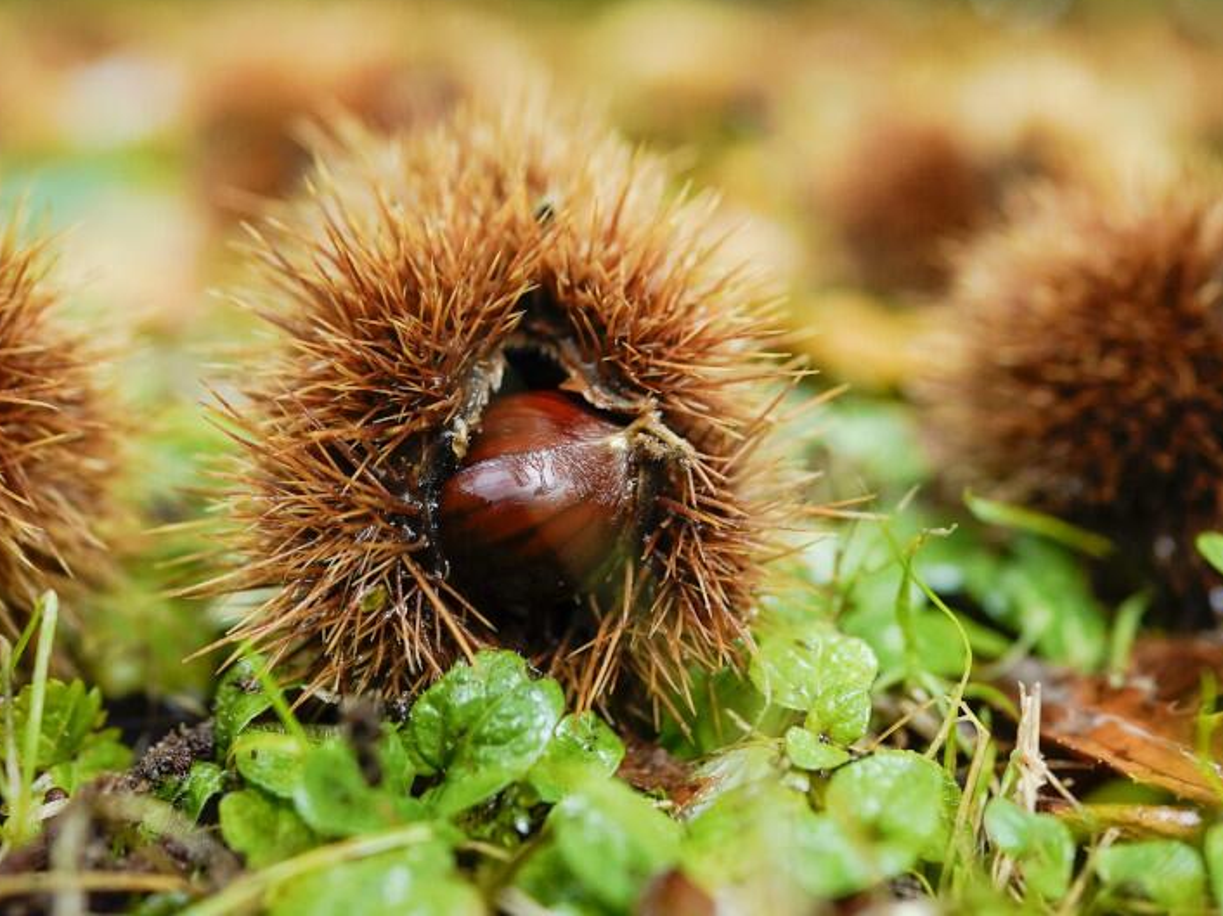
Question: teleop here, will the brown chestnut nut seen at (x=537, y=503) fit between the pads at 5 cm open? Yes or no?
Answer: Yes.

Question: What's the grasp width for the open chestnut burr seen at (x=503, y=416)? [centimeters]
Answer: Roughly 5.4 cm.

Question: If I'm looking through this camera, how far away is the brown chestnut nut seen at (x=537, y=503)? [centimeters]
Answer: Roughly 14.0 cm.

